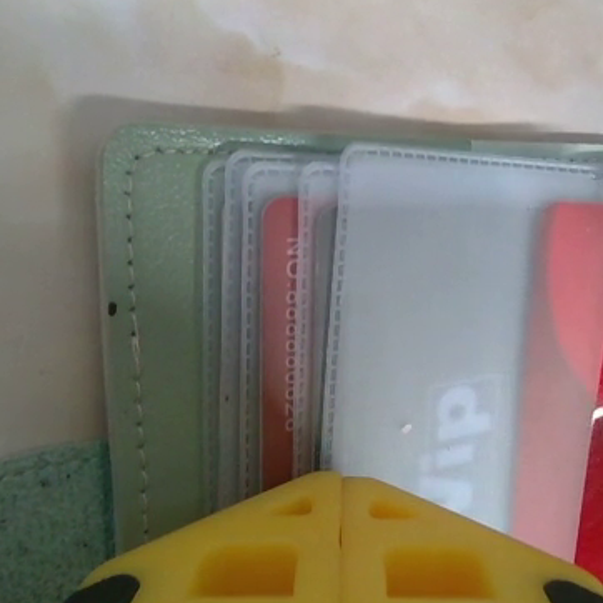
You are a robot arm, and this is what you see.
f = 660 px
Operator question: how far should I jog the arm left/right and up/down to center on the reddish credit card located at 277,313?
left 0.9 centimeters, up 2.8 centimeters
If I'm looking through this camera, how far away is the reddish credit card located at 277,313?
8.8 centimeters
